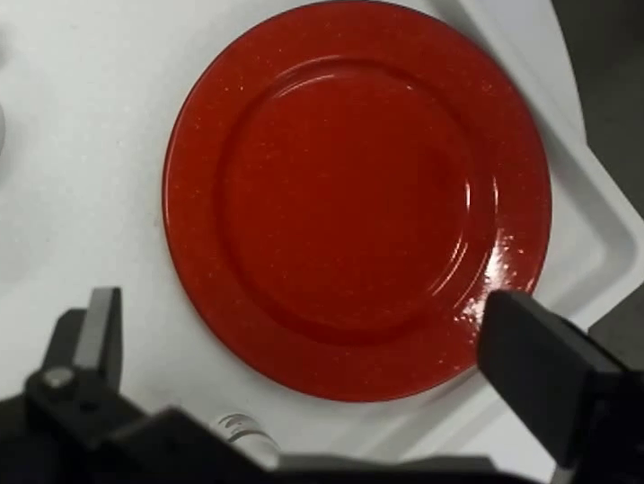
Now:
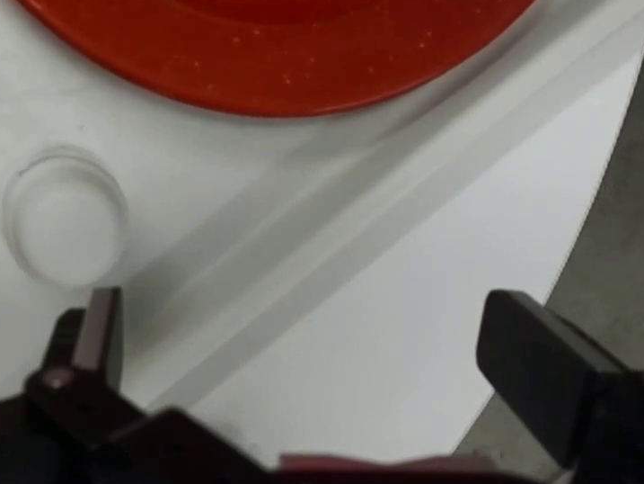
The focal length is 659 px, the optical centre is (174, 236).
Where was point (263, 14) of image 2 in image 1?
[350, 341]
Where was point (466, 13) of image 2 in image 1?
[466, 341]
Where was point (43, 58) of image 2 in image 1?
[227, 364]
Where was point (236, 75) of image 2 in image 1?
[336, 378]
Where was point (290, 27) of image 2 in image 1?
[365, 349]
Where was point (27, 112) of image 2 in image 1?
[217, 394]
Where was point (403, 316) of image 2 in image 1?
out of view
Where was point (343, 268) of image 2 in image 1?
out of view
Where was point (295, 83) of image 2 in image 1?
[369, 382]
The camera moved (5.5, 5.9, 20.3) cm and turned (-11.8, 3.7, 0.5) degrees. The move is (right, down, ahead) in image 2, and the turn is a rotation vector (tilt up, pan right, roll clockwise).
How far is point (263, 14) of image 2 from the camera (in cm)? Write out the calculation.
Same point in image 1: (350, 341)
Lens distortion: small
Corrected for the turn = (350, 341) rotated by (11.8, -3.7, -0.5) degrees = (304, 202)
Disparity in y = 202 - 14 = 188 px
Pixels from centre = 202 - 236 = -34 px
Depth = (focal length · move down - pixels from centre · move ahead) / disparity = (659 · 5.9 - (-34) · 20.3) / 188 = (3888.1 - (-690.2)) / 188 = 4578.3 / 188 = 24.4 cm
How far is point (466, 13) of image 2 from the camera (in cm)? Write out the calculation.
Same point in image 1: (466, 341)
Lens distortion: small
Corrected for the turn = (466, 341) rotated by (11.8, -3.7, -0.5) degrees = (414, 201)
Disparity in y = 201 - 13 = 188 px
Pixels from centre = 201 - 236 = -35 px
Depth = (focal length · move down - pixels from centre · move ahead) / disparity = (659 · 5.9 - (-35) · 20.3) / 188 = (3888.1 - (-710.5)) / 188 = 4598.6 / 188 = 24.5 cm
